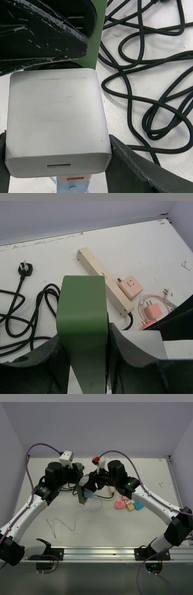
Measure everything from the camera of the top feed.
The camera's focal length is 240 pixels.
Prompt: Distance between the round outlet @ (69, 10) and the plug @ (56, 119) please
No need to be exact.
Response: about 5 cm

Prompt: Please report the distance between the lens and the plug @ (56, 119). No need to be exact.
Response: about 13 cm

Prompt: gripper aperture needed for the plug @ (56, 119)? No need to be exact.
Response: about 5 cm

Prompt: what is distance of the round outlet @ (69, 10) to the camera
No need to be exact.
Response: about 11 cm

